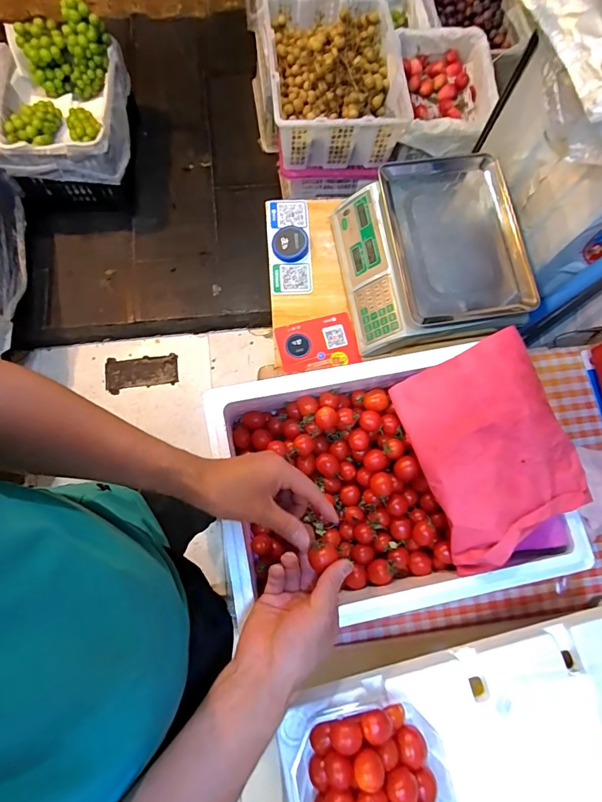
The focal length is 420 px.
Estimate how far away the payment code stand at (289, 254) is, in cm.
90.2
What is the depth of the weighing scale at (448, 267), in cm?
82.2
